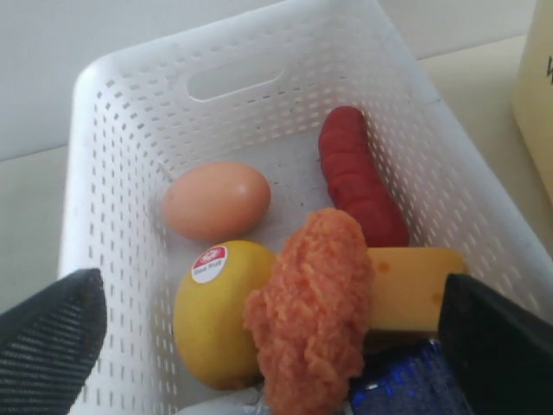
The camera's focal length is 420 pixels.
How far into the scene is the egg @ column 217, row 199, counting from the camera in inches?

It's 8.5 inches away.

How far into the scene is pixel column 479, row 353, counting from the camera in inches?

It's 4.0 inches away.

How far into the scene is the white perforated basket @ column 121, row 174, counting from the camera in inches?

It's 8.3 inches away.

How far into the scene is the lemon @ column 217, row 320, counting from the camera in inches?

It's 6.3 inches away.

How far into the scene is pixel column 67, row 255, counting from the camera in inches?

It's 5.8 inches away.

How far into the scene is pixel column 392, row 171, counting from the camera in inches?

It's 8.6 inches away.

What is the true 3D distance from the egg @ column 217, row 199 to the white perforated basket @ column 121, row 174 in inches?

Close to 1.9 inches.

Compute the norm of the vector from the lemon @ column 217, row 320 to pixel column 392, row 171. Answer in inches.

About 4.6 inches, straight-line.

